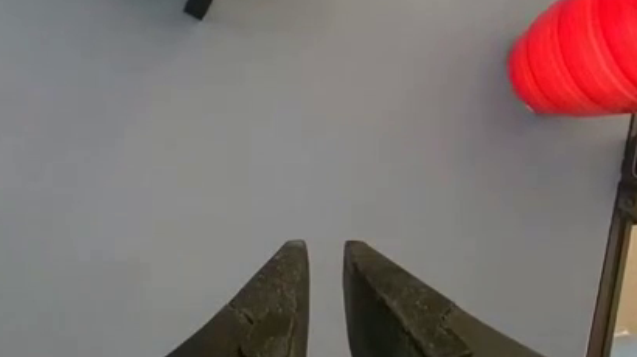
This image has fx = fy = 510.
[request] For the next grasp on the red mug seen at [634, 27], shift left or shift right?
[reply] right
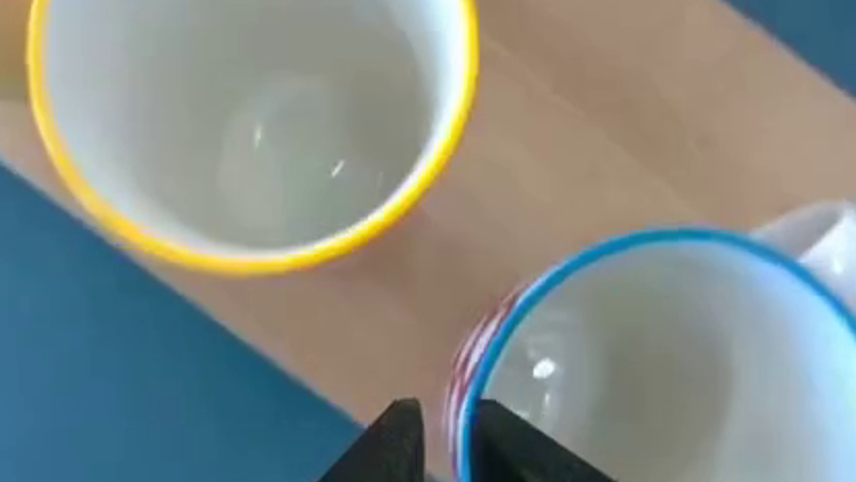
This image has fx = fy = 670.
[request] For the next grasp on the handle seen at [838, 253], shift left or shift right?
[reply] right
